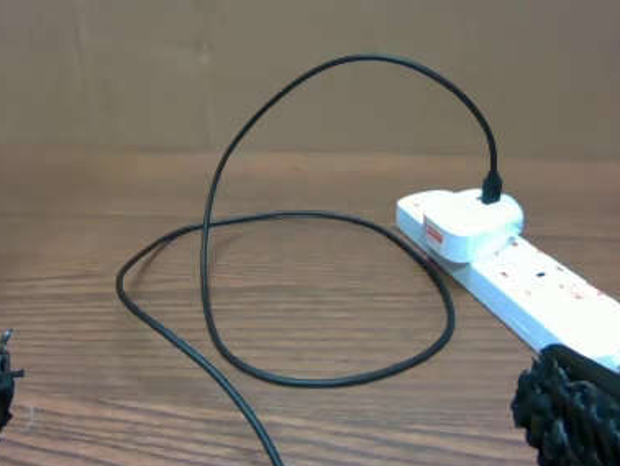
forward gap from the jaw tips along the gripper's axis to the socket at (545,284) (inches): 8.7
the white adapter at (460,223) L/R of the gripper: right
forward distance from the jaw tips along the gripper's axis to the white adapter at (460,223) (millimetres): 260
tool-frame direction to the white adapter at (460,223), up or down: down
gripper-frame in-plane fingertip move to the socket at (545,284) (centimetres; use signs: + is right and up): (17.8, -14.3)
